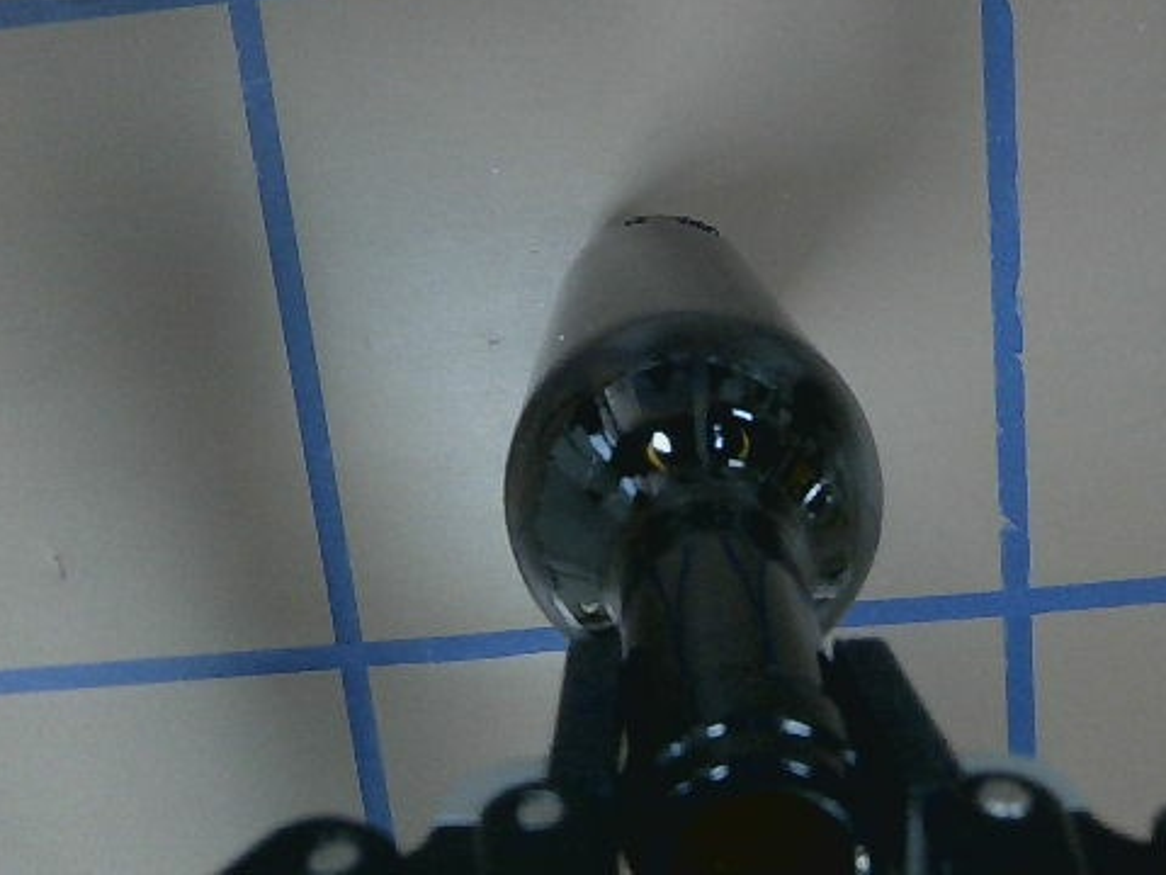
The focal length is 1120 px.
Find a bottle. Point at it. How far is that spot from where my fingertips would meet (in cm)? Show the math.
Where the fingertips would meet: at (731, 706), depth ≈ 16.0 cm
Bottle: at (693, 463), depth ≈ 19.4 cm
Ahead = object depth - fingertip depth = 19.4 - 16.0 = 3.4 cm
Right of the fingertips ≈ -0.4 cm
Down from the fingertips ≈ -2.9 cm
Distance = √(ahead² + right² + down²) = √(3.4² + (-0.4)² + (-2.9)²) = 4.5 cm
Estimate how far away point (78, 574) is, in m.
0.41
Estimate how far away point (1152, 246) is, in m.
0.37
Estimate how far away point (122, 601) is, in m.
0.41
